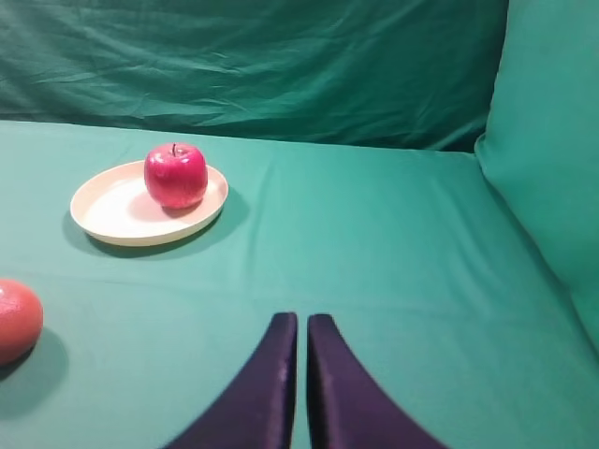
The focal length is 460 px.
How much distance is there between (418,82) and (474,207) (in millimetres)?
228

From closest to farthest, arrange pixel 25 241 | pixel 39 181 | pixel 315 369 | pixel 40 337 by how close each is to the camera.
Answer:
pixel 315 369, pixel 40 337, pixel 25 241, pixel 39 181

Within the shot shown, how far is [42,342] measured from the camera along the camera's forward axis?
1.345 ft

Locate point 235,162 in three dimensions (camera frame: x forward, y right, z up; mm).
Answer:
(688, -94, 82)

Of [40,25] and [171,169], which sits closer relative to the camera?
[171,169]

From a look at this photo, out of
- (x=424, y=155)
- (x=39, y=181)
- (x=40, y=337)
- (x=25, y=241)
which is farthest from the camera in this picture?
(x=424, y=155)

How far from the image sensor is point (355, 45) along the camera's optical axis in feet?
2.26

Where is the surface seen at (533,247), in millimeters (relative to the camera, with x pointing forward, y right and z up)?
(526, 266, -35)

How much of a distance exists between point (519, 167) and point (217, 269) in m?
0.37

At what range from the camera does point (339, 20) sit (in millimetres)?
673

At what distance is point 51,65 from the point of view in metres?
0.77

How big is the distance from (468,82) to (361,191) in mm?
250

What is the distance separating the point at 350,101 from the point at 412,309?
1.312 ft

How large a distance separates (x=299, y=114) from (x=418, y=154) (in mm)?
204

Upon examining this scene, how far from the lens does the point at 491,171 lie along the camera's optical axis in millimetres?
636

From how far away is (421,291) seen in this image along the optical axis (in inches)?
18.35

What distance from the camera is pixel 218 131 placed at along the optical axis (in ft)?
2.61

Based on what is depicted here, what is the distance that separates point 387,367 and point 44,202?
471mm

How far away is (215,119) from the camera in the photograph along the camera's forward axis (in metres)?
0.78

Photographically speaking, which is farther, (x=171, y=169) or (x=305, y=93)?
(x=305, y=93)

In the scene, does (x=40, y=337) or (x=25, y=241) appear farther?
(x=25, y=241)

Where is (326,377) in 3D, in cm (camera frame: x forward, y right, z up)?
(8.6, 0.5, -3.0)

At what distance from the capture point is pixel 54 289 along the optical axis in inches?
18.33
